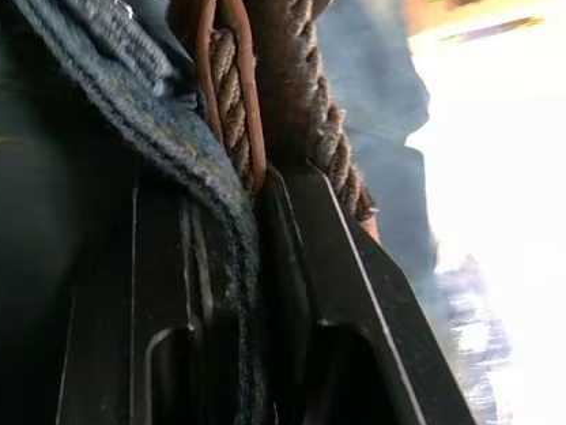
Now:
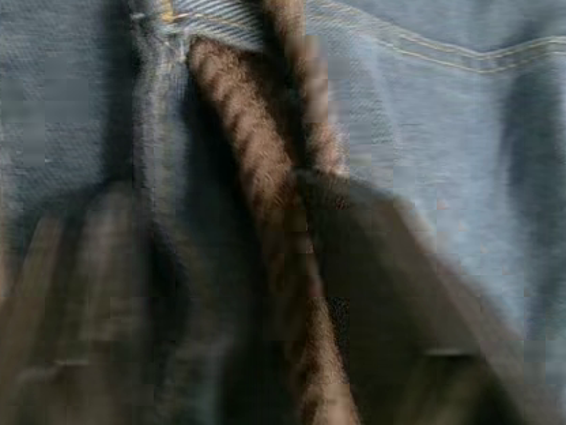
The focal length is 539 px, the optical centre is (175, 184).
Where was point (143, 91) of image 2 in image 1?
moved
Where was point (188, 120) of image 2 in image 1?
moved
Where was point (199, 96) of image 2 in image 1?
moved
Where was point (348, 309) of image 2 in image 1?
on the gripper
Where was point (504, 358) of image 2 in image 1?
on the gripper
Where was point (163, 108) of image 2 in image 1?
moved
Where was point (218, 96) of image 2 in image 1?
moved
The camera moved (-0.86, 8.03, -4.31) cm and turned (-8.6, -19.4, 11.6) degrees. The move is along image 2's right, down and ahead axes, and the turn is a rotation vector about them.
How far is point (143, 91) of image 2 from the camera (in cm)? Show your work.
In image 1: it moved, so can't triangulate
Depth ≈ 9.4 cm
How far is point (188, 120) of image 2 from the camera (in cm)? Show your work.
In image 1: it moved, so can't triangulate
Depth ≈ 9.3 cm
